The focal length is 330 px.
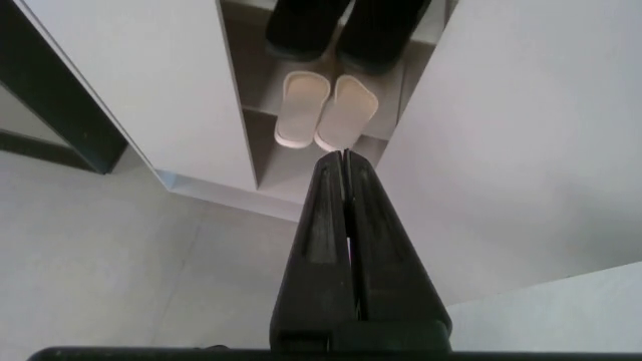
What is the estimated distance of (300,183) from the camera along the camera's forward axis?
785 mm

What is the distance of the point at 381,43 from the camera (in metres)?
0.405

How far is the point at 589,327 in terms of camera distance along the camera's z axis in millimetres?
856

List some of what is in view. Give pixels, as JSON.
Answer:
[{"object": "floor", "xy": [121, 271]}, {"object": "white slippers", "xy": [346, 113]}]

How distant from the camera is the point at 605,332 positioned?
2.807ft

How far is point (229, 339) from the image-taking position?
0.795 metres

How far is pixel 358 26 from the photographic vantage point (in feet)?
1.359

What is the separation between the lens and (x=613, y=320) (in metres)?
0.866
